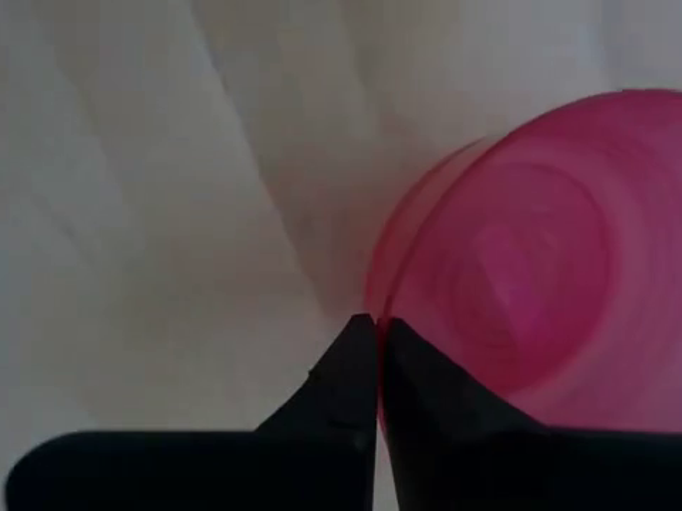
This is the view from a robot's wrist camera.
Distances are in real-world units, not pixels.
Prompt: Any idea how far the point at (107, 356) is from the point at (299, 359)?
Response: It comes to 6 cm.

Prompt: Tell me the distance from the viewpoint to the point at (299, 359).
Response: I'd estimate 17 cm.

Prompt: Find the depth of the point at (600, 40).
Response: I'd estimate 17 cm.

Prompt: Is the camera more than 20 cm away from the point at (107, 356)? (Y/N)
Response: N

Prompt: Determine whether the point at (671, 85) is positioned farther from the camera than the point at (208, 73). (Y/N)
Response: Y

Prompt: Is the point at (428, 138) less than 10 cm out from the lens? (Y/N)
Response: N

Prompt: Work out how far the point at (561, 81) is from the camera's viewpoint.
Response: About 17 cm.

